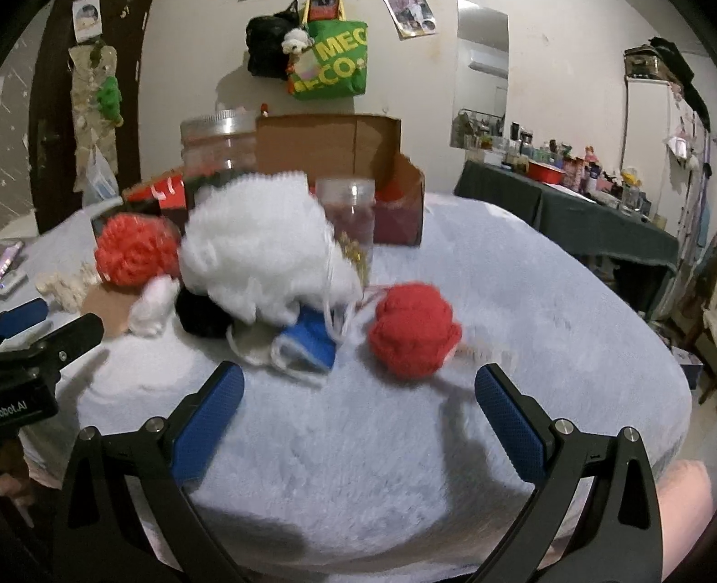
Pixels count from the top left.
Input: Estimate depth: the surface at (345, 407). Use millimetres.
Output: 116 mm
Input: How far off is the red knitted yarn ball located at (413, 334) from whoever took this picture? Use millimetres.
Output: 122 mm
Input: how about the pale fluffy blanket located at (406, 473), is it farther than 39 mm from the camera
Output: yes
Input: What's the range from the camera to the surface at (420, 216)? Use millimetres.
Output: 253 mm
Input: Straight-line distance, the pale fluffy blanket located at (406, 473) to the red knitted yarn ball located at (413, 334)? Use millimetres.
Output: 60 mm
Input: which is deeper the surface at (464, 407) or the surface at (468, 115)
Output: the surface at (468, 115)
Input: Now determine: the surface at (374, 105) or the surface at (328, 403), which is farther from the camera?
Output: the surface at (374, 105)
